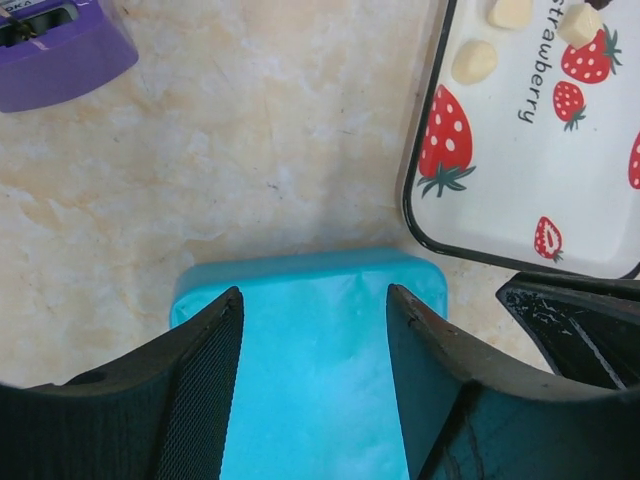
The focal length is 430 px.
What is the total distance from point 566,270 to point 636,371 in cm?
24.5

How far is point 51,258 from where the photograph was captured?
0.285 m

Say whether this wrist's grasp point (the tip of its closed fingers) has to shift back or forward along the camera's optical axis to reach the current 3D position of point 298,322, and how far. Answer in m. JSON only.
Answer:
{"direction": "forward", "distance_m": 0.122}

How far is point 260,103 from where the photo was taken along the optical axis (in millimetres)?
309

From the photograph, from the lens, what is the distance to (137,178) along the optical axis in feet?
0.962

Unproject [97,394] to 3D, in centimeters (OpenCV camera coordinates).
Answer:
(-2.8, 1.9, 5.3)

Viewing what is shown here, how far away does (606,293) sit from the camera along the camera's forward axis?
0.197 metres

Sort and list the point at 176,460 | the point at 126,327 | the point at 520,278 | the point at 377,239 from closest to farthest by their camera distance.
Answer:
the point at 176,460 → the point at 520,278 → the point at 126,327 → the point at 377,239

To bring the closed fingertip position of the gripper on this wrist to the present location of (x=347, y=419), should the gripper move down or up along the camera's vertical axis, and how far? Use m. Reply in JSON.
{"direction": "down", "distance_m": 0.102}

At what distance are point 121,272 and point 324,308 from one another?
0.474 feet

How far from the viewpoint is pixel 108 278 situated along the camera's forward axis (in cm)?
29.7

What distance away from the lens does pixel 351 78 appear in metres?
0.325

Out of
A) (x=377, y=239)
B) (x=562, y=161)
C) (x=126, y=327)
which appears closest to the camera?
(x=126, y=327)

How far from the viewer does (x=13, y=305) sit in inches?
11.11

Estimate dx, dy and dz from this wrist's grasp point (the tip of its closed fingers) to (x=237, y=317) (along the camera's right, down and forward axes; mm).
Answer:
(-24, 5, -13)

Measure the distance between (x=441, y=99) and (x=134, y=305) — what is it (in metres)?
0.278

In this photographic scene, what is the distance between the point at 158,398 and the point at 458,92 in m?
0.341

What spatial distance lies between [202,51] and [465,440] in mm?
294

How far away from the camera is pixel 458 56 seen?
0.339 metres

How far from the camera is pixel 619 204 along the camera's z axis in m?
0.408

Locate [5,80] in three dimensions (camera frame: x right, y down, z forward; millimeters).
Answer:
(-167, -85, 225)

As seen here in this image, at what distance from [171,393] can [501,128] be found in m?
0.359

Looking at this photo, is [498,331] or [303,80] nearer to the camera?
[303,80]

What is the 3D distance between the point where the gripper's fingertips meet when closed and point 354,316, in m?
0.138

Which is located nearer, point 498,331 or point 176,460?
point 176,460

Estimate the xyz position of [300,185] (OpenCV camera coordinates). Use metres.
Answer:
(-0.015, -0.041, 0.325)

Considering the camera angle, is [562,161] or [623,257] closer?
[562,161]
